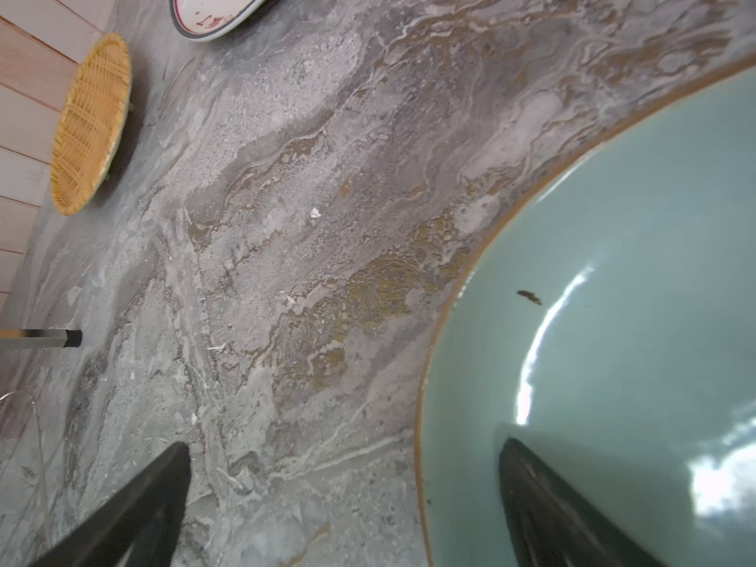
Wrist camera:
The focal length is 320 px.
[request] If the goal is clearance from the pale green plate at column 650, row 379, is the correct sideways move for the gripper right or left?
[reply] Left
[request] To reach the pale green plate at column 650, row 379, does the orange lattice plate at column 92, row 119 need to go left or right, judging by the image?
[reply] Right
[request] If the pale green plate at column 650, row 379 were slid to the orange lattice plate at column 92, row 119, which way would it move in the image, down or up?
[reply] Up
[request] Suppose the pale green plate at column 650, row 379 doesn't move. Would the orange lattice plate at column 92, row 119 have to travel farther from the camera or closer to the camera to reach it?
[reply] Closer
